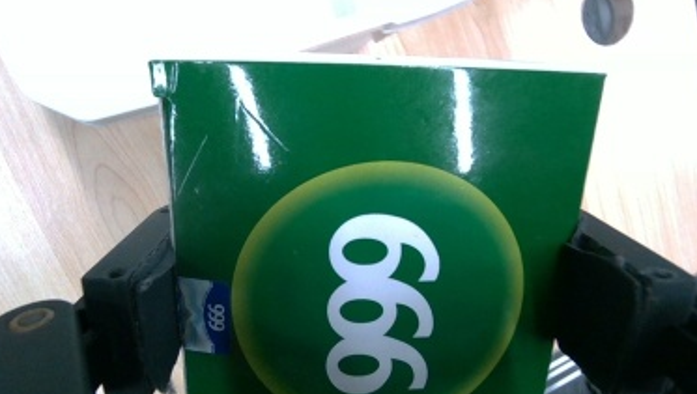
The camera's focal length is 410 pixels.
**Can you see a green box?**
Yes

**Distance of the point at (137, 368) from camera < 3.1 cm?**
No

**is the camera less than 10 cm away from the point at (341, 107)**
Yes

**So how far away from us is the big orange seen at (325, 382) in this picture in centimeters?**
I can't tell, because I don't see any big orange.

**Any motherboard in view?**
No

